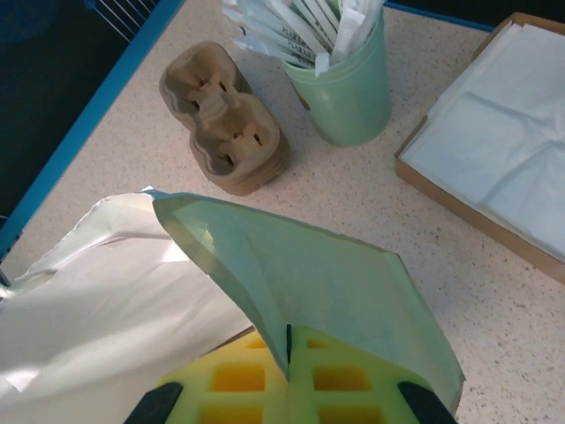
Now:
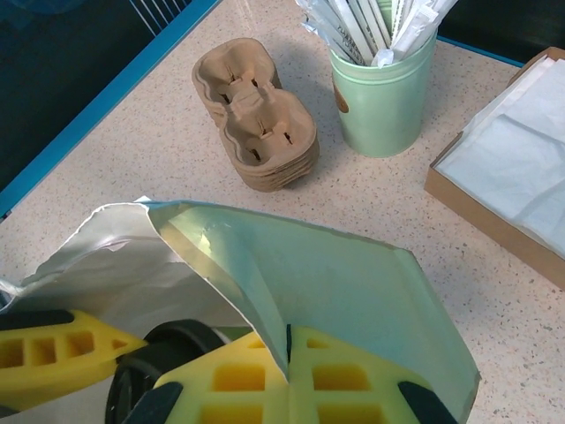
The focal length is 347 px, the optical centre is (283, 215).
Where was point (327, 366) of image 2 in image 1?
on the gripper
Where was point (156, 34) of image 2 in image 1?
[130, 39]
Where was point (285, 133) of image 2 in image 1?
[255, 135]
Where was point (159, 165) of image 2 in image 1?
[146, 175]
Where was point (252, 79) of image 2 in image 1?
[220, 82]
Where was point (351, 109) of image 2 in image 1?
[312, 107]
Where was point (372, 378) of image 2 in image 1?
on the gripper
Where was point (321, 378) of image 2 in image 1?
on the gripper
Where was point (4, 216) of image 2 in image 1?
[17, 237]
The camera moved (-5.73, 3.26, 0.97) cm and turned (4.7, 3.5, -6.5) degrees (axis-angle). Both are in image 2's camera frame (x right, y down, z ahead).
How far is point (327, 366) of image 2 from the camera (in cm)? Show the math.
Same point in image 1: it moves with the camera, so can't triangulate
Estimated depth ≈ 7.0 cm
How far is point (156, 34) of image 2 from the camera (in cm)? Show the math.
Same point in image 1: (130, 39)
Lens distortion: small
Corrected for the turn = (130, 39) rotated by (-4.7, -3.5, 6.5) degrees = (130, 52)
Disparity in x = 130 - 156 = -26 px
Pixels from centre = 130 - 283 = -153 px
Depth = (focal length * move right - pixels from centre * move ahead) / disparity = (347 * (-5.73) - (-153) * 0.97) / (-26) = (-1988.31 - (-148.41)) / (-26) = -1839.9 / (-26) = 70.8 cm
